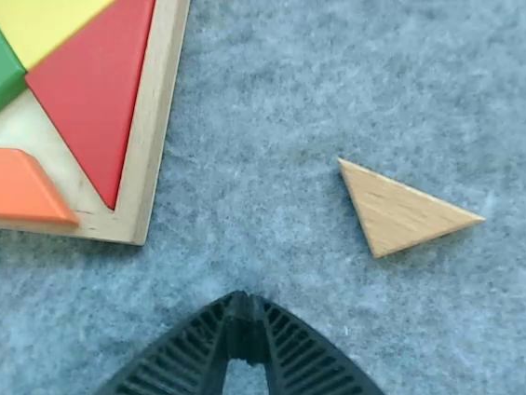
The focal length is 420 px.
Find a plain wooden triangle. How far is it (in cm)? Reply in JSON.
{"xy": [402, 210], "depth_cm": 12.7}
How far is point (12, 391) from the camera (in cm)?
14.6
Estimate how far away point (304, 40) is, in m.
0.153
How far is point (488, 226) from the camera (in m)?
0.130
